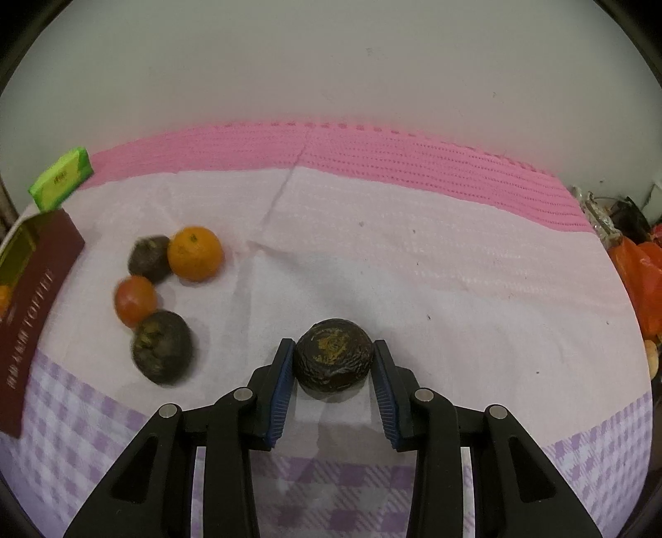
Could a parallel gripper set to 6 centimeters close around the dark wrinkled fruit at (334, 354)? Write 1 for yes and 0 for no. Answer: 1
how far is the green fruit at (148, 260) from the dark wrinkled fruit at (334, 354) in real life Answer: About 14.0 centimeters
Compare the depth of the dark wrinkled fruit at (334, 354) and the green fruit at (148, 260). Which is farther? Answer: The green fruit
